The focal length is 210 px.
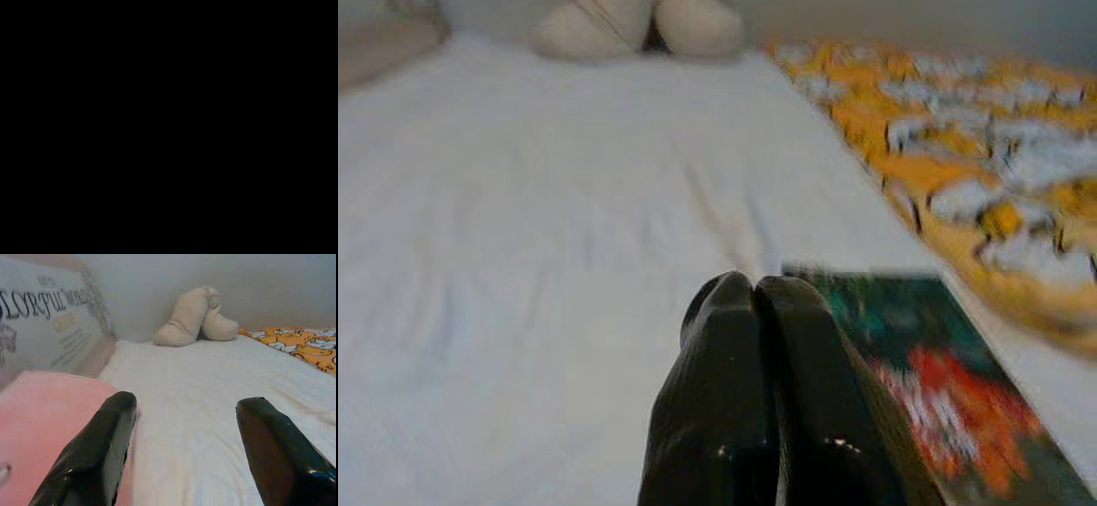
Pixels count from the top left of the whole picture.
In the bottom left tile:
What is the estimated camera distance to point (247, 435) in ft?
0.310

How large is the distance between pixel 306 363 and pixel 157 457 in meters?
0.720

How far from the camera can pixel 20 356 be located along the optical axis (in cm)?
46.5

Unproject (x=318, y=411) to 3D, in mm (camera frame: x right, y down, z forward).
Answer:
(362, 76, 526)

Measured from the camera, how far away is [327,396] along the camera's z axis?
0.588 meters

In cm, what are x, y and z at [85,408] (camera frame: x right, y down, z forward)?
(-13.0, 4.4, 33.4)

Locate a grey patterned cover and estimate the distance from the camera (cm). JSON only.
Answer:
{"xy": [47, 322], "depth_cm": 60.4}

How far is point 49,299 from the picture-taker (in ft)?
2.138

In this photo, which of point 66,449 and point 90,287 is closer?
point 66,449

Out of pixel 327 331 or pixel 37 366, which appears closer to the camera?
pixel 37 366

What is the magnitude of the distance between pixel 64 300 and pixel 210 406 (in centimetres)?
62.2

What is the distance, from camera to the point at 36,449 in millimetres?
238

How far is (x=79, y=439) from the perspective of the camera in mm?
66

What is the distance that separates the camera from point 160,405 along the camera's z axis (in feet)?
1.933

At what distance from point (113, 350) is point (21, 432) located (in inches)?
36.29

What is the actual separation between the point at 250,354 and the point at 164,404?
1.786 ft

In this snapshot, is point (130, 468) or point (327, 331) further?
point (327, 331)

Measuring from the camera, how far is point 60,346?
0.656m
